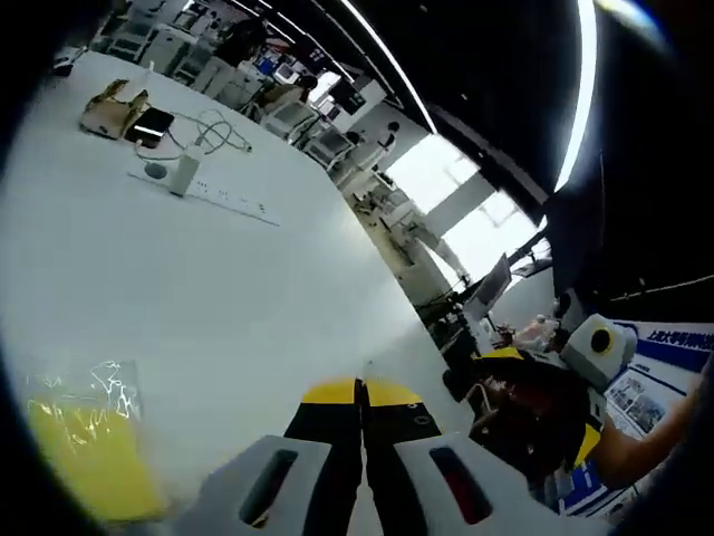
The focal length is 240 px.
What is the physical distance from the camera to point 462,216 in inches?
179.94

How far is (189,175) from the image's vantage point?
9.37 inches

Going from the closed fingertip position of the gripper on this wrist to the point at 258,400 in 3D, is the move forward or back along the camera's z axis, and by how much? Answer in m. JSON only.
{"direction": "forward", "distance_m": 0.061}

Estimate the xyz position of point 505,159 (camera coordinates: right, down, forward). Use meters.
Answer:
(2.631, -1.990, 3.388)

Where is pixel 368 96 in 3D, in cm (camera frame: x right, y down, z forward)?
(19.6, -484.2, 539.2)

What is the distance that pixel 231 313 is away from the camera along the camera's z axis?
0.749ft

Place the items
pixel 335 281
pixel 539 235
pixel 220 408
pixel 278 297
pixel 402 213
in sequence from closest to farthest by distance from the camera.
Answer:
pixel 220 408 → pixel 278 297 → pixel 335 281 → pixel 539 235 → pixel 402 213

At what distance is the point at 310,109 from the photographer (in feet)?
6.56

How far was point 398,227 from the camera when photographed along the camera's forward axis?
16.949 ft

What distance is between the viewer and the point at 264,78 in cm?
207.8

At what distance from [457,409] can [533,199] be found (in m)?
4.28

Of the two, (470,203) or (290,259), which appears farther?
(470,203)

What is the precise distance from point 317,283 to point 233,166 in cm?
31.2

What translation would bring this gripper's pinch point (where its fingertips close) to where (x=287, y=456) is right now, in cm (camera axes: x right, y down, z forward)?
(-1.8, 0.0, -7.8)

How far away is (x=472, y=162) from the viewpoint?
15.088 ft

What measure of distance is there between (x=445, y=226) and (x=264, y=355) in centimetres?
495.3

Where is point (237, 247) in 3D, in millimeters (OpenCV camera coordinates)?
(-176, -30, 300)

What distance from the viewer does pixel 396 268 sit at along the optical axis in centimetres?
386.0

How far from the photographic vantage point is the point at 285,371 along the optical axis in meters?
0.23

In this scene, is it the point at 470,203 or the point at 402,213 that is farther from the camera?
the point at 402,213

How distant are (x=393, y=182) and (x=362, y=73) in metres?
3.87

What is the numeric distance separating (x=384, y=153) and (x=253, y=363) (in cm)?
365.5

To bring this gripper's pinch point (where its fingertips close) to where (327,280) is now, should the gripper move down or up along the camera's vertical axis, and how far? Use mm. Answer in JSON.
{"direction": "up", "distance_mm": 27}

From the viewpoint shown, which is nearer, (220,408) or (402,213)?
(220,408)

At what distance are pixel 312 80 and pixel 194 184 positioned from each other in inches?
95.15

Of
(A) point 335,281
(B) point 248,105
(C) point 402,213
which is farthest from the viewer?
(C) point 402,213

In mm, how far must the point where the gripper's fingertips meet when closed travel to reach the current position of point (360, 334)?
290
